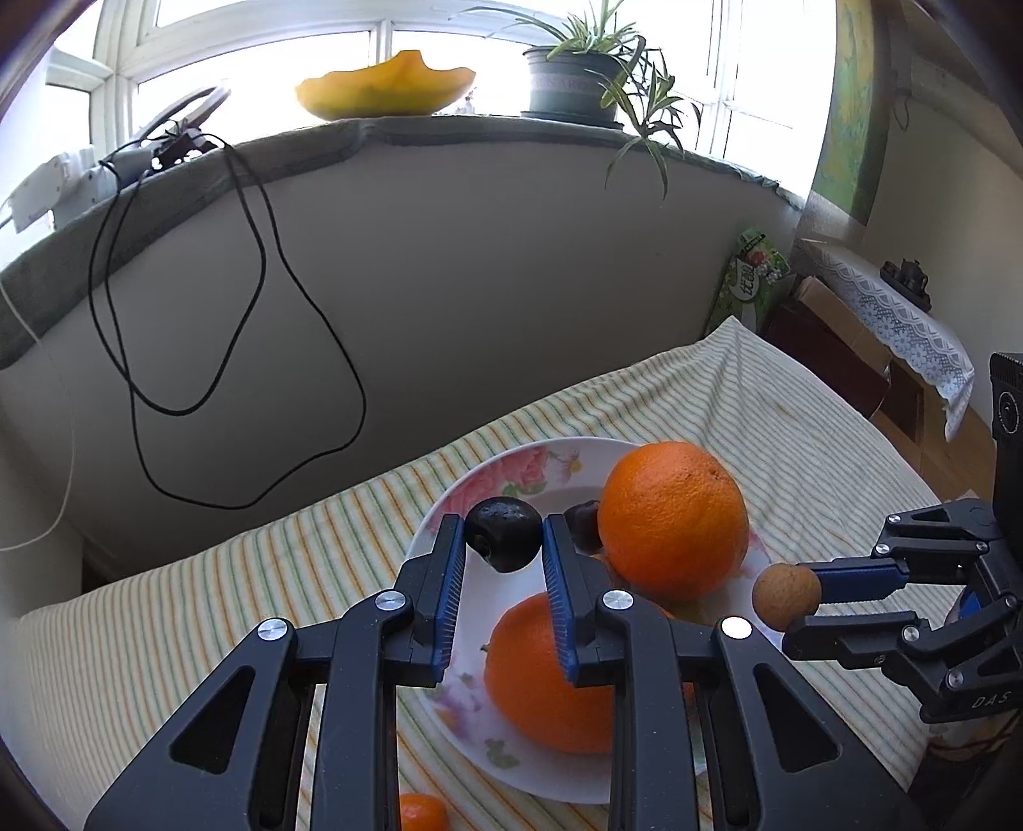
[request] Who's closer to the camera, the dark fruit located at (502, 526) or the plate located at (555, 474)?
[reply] dark fruit
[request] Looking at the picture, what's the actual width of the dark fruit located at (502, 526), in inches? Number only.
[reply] 0.9
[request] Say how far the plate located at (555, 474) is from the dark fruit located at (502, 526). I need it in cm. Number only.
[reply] 9.7
